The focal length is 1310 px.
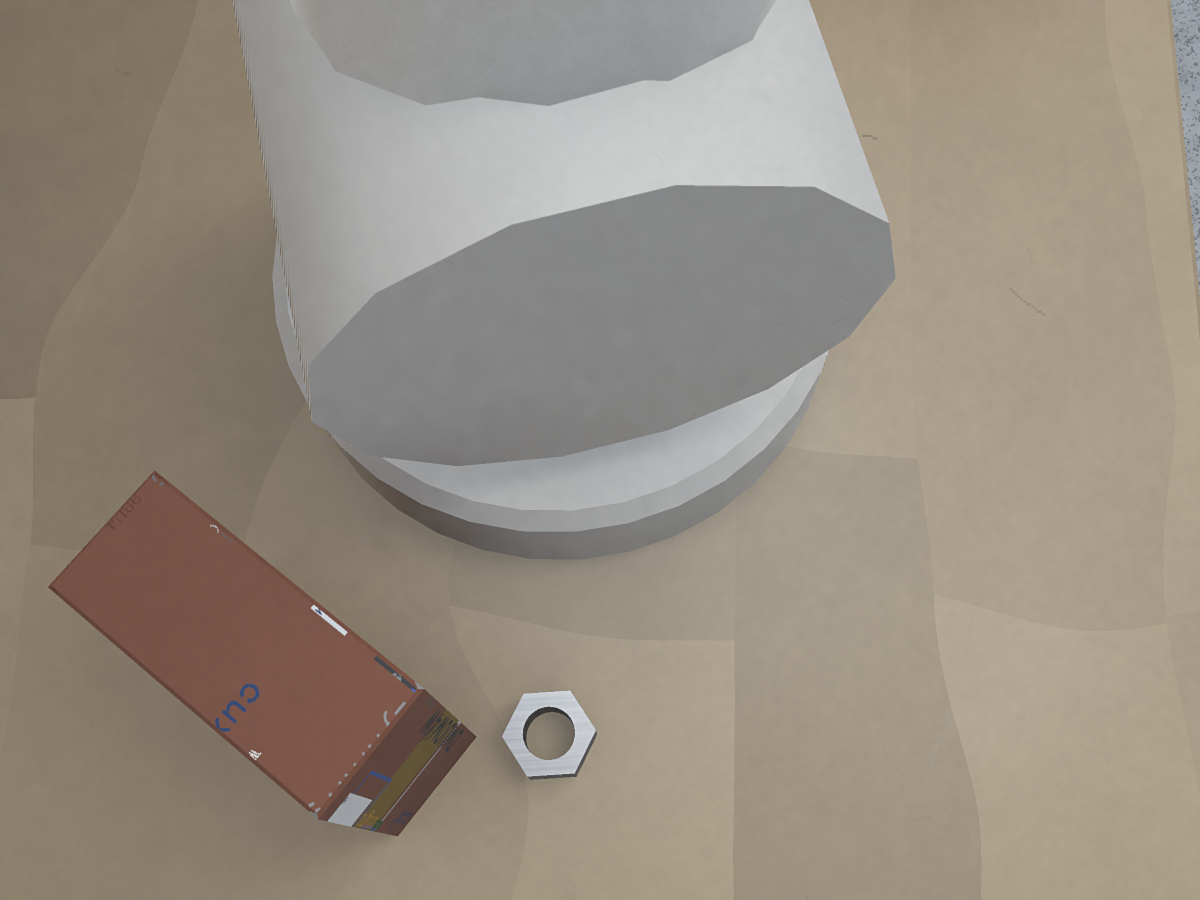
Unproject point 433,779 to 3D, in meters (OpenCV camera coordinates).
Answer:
(-0.039, 0.077, 0.305)

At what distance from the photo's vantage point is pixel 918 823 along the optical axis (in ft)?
1.014

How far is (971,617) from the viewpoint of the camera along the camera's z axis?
1.064ft

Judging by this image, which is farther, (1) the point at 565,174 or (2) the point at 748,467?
(2) the point at 748,467

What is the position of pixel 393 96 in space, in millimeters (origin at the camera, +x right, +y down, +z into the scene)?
(-32, -54, 200)

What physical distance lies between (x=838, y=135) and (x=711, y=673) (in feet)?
0.499

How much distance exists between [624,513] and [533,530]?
0.070 ft

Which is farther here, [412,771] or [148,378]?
[148,378]

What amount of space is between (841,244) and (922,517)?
132mm

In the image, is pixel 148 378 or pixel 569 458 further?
pixel 148 378

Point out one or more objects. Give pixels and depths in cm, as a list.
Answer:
- box (263,662): 24.3 cm

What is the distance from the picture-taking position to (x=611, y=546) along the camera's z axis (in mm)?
320

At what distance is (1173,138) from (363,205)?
26.2 centimetres

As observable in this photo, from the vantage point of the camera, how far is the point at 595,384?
0.823 ft

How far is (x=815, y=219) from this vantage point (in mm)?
208

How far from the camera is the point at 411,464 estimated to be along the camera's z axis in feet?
0.999

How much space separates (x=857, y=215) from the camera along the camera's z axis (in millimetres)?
210

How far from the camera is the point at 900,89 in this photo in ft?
1.223
